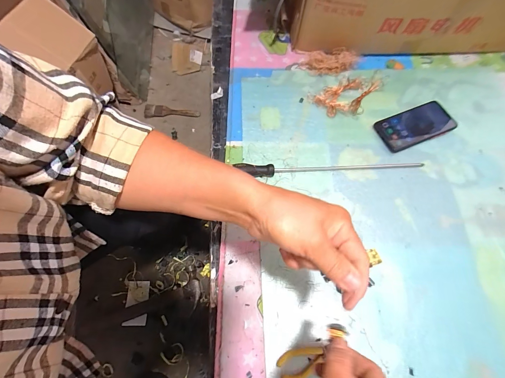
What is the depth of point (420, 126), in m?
0.543
